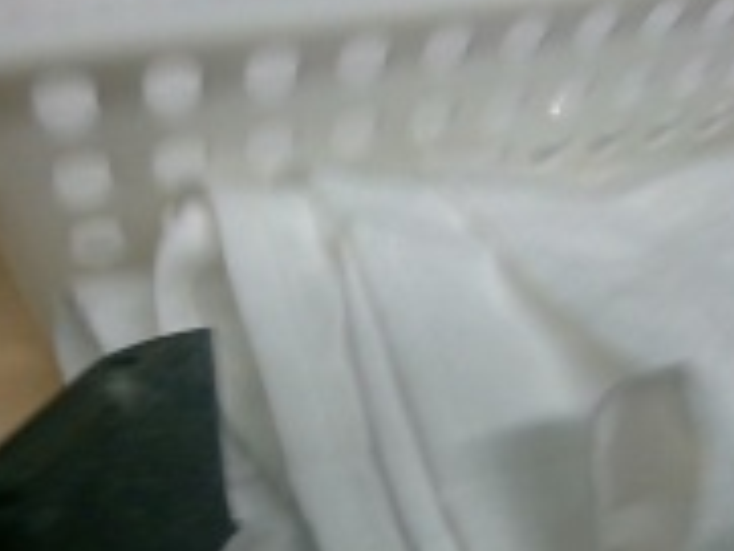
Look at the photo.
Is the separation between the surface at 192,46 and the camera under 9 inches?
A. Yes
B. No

A

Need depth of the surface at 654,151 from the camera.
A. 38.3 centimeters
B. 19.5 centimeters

B

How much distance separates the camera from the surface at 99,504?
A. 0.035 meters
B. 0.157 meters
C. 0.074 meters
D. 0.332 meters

C

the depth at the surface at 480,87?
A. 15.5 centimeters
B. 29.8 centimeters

A

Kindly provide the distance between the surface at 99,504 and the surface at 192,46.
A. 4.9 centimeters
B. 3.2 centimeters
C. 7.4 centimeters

C

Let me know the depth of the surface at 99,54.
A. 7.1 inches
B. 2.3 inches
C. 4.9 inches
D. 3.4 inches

C

